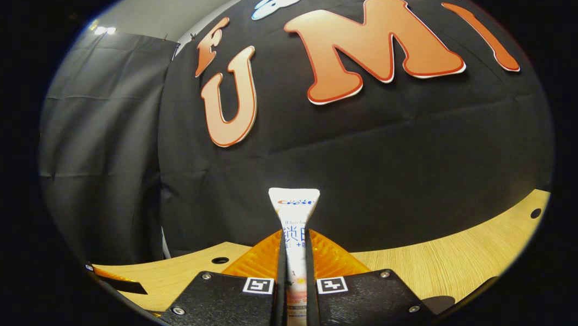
camera proximity the toothpaste at pixel (x=295, y=215) vs the point at (x=296, y=87): the toothpaste at pixel (x=295, y=215)
viewer distance to the point at (x=150, y=126): 60.0 cm
depth reading for the point at (x=213, y=249): 45.7 cm
the point at (x=383, y=234) z-depth: 28.1 cm
the point at (x=164, y=116)/the point at (x=326, y=276) closer to camera: the point at (x=326, y=276)
spatial distance the toothpaste at pixel (x=295, y=215) to the point at (x=164, y=116): 81.5 cm
distance from camera to the point at (x=237, y=98): 45.0 cm
distance from the point at (x=213, y=249) to the point at (x=296, y=87): 57.1 cm
